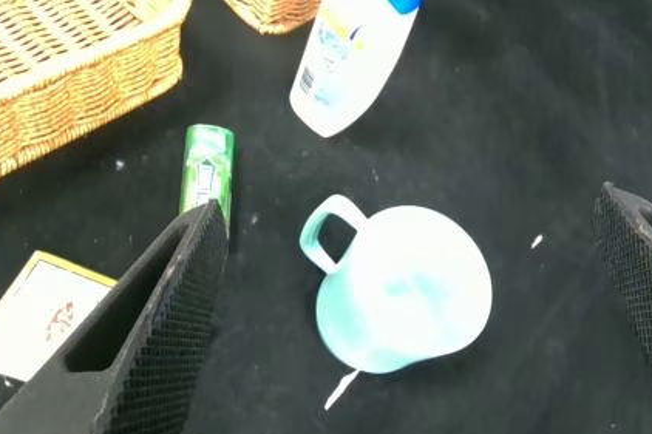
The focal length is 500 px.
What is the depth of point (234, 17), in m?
0.394
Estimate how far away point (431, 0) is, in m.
0.492
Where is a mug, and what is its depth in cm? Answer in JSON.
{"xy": [404, 297], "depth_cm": 24.4}
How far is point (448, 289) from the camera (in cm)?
25.7
